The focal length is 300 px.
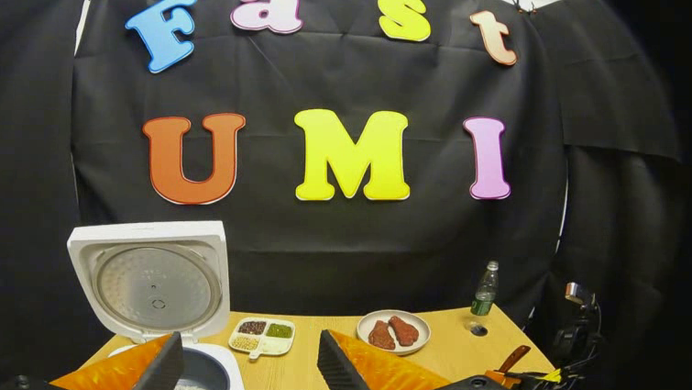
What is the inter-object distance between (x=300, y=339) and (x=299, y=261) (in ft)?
0.888

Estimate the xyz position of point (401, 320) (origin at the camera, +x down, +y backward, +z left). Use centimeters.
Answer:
(37.7, -72.7, -17.3)

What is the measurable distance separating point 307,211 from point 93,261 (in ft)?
1.993

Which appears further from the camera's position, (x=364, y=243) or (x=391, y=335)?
(x=364, y=243)

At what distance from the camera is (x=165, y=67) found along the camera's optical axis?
69.1 cm

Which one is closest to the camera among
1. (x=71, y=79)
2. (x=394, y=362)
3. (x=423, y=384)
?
(x=423, y=384)

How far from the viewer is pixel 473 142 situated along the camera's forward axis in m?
0.871

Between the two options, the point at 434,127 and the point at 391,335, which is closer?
the point at 391,335

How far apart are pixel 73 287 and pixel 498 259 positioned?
140.1 centimetres

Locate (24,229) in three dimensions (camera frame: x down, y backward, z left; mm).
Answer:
(98, -421, 854)

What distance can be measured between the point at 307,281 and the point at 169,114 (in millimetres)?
714

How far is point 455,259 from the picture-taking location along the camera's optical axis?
35.81 inches

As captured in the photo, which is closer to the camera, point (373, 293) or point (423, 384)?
point (423, 384)

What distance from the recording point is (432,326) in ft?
2.338

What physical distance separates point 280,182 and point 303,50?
0.459m

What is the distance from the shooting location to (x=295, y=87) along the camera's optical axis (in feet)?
2.614

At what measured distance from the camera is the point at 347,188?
85.4 cm

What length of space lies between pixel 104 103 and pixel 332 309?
1058mm

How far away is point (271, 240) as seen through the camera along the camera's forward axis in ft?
2.691

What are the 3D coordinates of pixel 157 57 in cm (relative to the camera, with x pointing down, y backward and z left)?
(-50.8, -67.7, 54.3)

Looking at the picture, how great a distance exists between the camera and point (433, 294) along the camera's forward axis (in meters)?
0.925

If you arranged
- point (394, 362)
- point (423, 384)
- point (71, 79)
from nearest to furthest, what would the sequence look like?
point (423, 384) → point (394, 362) → point (71, 79)

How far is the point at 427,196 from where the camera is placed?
0.886 m
